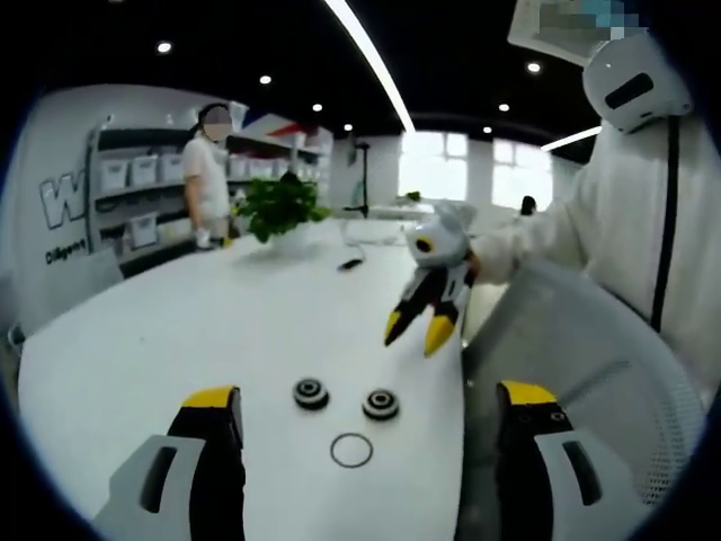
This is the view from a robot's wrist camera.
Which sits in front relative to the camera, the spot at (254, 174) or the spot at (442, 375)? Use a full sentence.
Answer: Measured from the camera, the closer of the spot at (254, 174) and the spot at (442, 375) is the spot at (442, 375).
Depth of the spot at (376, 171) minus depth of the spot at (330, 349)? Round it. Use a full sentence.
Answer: With the spot at (330, 349) set to zero depth, the spot at (376, 171) sits at 181 inches.
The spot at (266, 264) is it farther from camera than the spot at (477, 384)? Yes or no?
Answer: yes
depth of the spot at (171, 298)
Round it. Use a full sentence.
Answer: The distance from the camera to the spot at (171, 298) is 20 inches.
